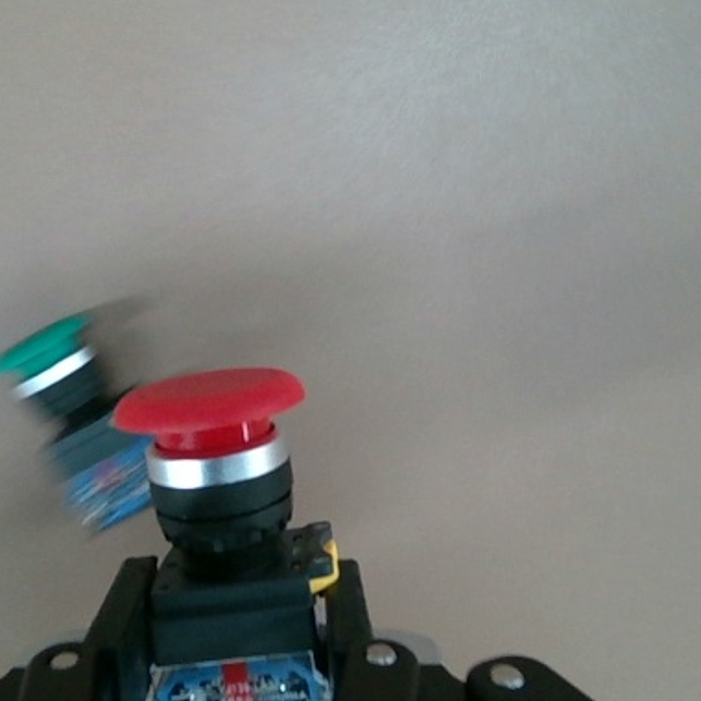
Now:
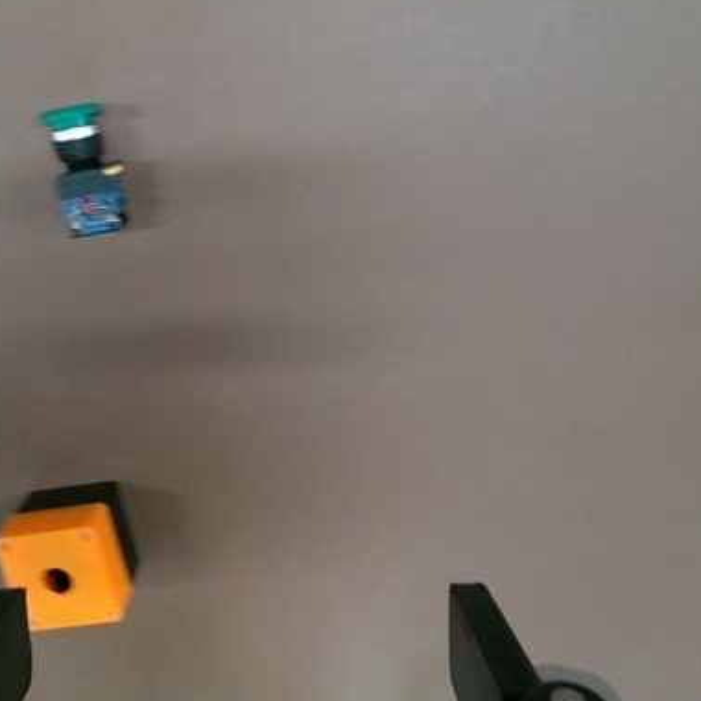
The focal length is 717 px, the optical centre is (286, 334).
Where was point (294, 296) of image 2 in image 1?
[457, 499]
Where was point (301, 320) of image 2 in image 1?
[479, 530]
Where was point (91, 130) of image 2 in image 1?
[82, 356]
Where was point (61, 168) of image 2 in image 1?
[51, 431]
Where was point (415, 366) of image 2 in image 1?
[677, 542]
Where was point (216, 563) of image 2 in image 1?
out of view
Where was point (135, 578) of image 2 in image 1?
out of view
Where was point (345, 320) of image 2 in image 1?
[547, 509]
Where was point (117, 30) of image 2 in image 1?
[75, 200]
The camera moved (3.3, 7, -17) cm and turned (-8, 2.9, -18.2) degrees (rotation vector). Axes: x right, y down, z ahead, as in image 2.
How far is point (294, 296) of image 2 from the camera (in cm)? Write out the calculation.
Match in image 1: (457, 499)
Lens distortion: small
With the camera's turn undone = (457, 499) rotated by (8, -2.9, 18.2) degrees = (373, 434)
Disparity in y = 434 - 296 = 138 px
Pixels from centre = 434 - 334 = 100 px
Depth = (focal length × move down - pixels from centre × move ahead) / disparity = (717 × 7 - 100 × (-17)) / 138 = (5019 - (-1700)) / 138 = 6719 / 138 = 48.7 cm
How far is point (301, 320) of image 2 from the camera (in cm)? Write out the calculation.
Match in image 1: (479, 530)
Lens distortion: small
With the camera's turn undone = (479, 530) rotated by (8, -2.9, 18.2) degrees = (383, 468)
Disparity in y = 468 - 320 = 148 px
Pixels from centre = 468 - 334 = 134 px
Depth = (focal length × move down - pixels from centre × move ahead) / disparity = (717 × 7 - 134 × (-17)) / 148 = (5019 - (-2278)) / 148 = 7297 / 148 = 49.3 cm
